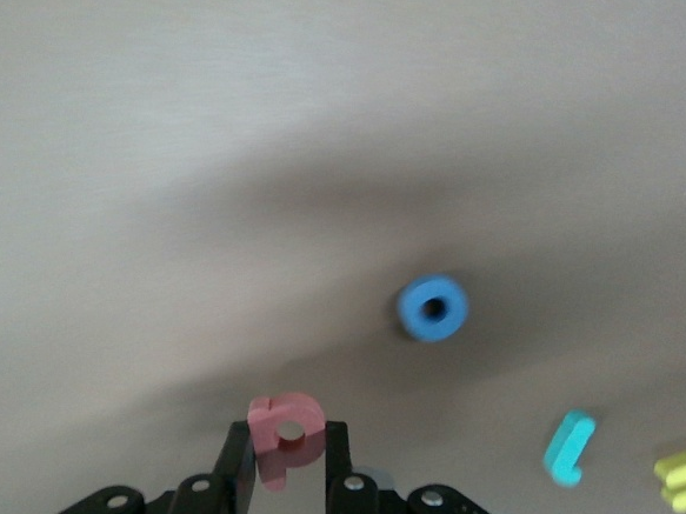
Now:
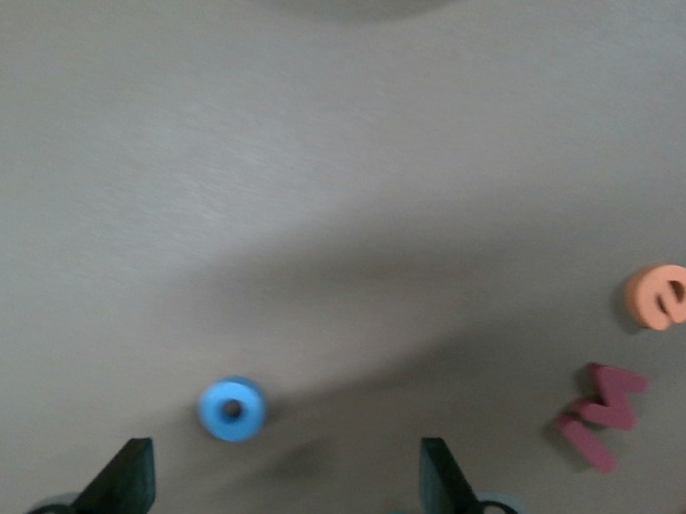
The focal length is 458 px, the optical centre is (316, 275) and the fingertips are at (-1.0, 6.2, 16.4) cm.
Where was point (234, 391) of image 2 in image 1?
[434, 290]
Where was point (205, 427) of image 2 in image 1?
[406, 329]
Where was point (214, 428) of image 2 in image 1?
[416, 329]
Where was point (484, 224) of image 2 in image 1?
out of view
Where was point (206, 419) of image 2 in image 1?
[407, 319]
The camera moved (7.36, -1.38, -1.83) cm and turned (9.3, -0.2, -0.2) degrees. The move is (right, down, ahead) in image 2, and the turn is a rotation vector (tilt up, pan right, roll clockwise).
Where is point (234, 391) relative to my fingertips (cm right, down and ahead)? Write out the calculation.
Match in image 1: (434, 290)
Lens distortion: small
Corrected for the turn = (434, 290) rotated by (-9.3, 0.2, 0.2) degrees = (438, 366)
Parallax in x = 438 - 234 = 204 px
Pixels from centre = 438 - 316 = 122 px
Depth = (focal length * move right - pixels from centre * move ahead) / parallax = (458 * 7.36 - 122 * (-1.83)) / 204 = (3370.88 - (-223.26)) / 204 = 3594.14 / 204 = 17.6 cm
Right of the camera = (x - centre x) * depth / focal length = (234 - 316) * 17.6 / 458 = -3.2 cm
Down from the camera = (y - centre y) * depth / focal length = (391 - 275) * 17.6 / 458 = 4.5 cm
From the fingertips = (right, down, depth) - fingertips = (-3.2, 4.5, 17.6) - (-1.0, 6.2, 16.4) = (-2.2, -1.7, 1.2) cm
Between the fingers? maybe
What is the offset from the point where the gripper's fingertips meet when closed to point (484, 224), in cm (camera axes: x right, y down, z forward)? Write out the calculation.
Match in image 1: out of view, so can't triangulate
Estimated depth ≈ 18.4 cm
Right of the camera = (x - centre x) * depth / focal length = (484 - 316) * 18.4 / 458 = 6.7 cm
Down from the camera = (y - centre y) * depth / focal length = (224 - 275) * 18.4 / 458 = -2.0 cm
From the fingertips = (right, down, depth) - fingertips = (6.7, -2.0, 18.4) - (-1.0, 6.2, 16.4) = (7.7, -8.2, 2.0) cm
Between the fingers? no
